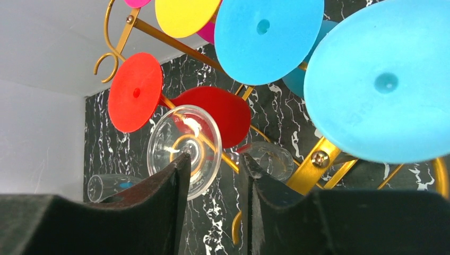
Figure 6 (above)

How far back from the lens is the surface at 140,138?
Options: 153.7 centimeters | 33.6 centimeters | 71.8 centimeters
71.8 centimeters
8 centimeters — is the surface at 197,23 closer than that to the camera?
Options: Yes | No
No
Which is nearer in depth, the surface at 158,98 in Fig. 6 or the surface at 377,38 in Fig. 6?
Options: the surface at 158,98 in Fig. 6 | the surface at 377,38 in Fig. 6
the surface at 377,38 in Fig. 6
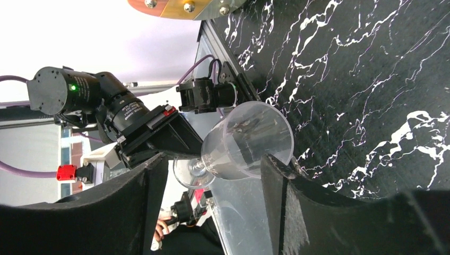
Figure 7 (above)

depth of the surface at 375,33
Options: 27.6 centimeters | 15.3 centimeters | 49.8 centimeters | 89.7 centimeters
27.6 centimeters
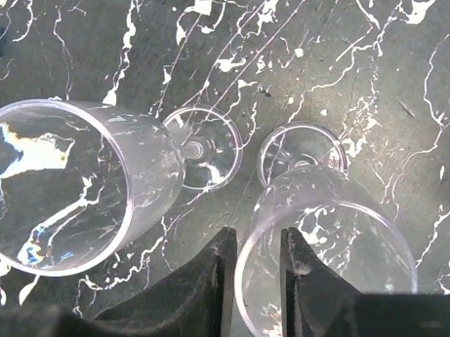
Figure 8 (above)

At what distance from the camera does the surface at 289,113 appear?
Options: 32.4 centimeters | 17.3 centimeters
32.4 centimeters
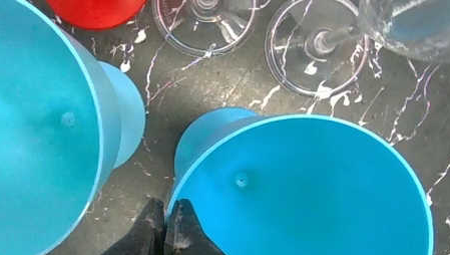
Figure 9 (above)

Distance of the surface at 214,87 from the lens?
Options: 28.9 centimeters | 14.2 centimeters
28.9 centimeters
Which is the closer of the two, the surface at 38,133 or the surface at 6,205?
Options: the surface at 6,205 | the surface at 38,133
the surface at 6,205
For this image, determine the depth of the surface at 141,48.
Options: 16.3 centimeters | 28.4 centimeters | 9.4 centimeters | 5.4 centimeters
28.4 centimeters
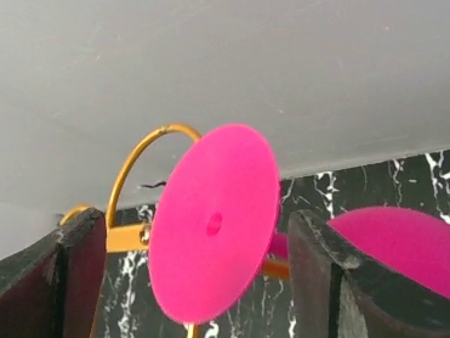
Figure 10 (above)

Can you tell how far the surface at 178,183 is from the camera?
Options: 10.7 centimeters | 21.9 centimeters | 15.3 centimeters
21.9 centimeters
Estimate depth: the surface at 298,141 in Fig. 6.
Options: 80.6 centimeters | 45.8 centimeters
45.8 centimeters
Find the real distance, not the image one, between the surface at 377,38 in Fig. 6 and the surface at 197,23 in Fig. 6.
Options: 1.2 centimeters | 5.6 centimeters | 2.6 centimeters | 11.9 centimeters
11.9 centimeters
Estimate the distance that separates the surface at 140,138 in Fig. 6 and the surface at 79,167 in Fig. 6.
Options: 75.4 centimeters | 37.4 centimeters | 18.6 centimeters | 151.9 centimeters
37.4 centimeters
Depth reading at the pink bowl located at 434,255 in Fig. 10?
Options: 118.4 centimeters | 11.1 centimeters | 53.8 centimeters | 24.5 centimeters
24.5 centimeters
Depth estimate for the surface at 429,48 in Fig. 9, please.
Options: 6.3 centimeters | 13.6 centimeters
13.6 centimeters
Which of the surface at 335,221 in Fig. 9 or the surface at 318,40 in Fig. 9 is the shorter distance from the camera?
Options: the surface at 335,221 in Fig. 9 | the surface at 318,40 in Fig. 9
the surface at 335,221 in Fig. 9
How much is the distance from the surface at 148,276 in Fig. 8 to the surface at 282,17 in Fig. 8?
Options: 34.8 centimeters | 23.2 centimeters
23.2 centimeters
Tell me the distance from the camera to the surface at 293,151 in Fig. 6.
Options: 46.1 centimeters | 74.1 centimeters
46.1 centimeters
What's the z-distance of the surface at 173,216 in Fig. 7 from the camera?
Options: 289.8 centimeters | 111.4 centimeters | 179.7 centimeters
111.4 centimeters
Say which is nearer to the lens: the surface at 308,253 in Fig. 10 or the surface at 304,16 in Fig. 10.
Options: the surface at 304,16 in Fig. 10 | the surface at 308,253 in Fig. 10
the surface at 308,253 in Fig. 10
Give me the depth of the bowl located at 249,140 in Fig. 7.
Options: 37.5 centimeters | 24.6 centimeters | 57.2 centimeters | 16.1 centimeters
16.1 centimeters
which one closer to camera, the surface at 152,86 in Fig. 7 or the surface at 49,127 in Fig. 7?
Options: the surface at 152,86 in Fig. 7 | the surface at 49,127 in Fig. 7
the surface at 152,86 in Fig. 7
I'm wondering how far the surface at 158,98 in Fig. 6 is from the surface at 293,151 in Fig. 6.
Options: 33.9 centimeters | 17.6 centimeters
33.9 centimeters
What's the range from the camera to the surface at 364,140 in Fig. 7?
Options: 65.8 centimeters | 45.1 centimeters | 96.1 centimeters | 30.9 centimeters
30.9 centimeters
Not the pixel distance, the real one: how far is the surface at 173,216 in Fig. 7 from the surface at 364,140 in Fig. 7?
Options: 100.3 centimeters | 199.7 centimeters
100.3 centimeters
